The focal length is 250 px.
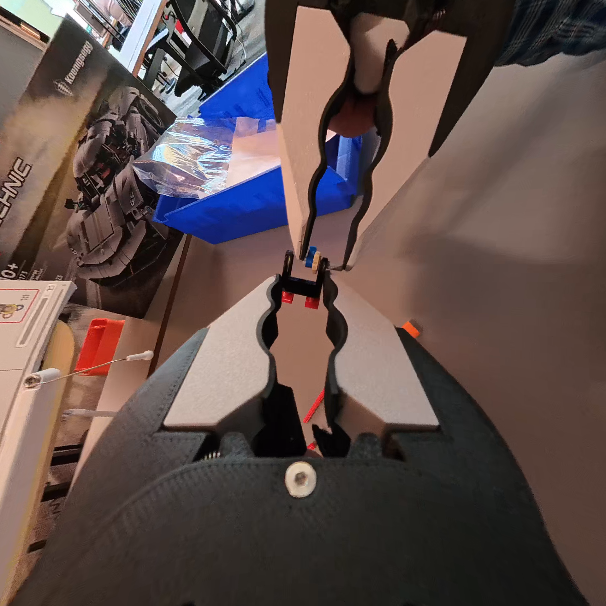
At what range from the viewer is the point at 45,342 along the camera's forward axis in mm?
252

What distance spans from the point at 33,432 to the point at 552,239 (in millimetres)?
452

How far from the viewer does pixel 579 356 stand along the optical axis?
0.566ft

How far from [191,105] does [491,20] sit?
3584 mm

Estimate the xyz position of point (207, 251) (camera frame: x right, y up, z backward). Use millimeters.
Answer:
(-174, 95, -465)

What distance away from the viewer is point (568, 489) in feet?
0.518

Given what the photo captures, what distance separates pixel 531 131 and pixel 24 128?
59.7 centimetres

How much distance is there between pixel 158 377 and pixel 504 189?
29.8 cm

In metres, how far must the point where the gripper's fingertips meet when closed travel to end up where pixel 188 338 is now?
0.337

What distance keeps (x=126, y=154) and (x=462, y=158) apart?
0.502 m

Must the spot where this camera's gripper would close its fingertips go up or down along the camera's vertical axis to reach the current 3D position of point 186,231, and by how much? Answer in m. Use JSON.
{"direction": "up", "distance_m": 0.099}

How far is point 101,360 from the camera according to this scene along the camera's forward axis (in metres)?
1.786

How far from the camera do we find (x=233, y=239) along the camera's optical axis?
0.427m

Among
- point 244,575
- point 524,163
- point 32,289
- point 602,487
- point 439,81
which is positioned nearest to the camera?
point 244,575

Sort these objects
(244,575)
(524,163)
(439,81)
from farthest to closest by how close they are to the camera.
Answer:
(524,163)
(439,81)
(244,575)

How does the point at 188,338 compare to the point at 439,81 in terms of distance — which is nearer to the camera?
the point at 439,81

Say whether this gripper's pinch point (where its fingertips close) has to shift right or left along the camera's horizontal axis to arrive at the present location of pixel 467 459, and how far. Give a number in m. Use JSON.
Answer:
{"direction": "right", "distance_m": 0.036}

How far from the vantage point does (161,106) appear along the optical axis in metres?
0.450

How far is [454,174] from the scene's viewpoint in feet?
0.846

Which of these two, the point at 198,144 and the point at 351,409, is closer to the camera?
the point at 351,409

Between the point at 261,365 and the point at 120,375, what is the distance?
0.567 metres

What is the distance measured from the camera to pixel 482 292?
214mm

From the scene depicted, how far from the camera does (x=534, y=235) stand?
0.677 feet

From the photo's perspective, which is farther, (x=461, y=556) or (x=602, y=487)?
(x=602, y=487)

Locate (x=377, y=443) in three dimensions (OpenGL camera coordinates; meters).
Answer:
(0.017, -0.032, -0.058)

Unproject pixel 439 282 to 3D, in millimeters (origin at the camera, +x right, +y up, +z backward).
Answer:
(126, 19, -235)

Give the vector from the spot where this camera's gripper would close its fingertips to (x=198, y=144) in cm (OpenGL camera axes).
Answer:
(-16.2, 22.8, -23.9)
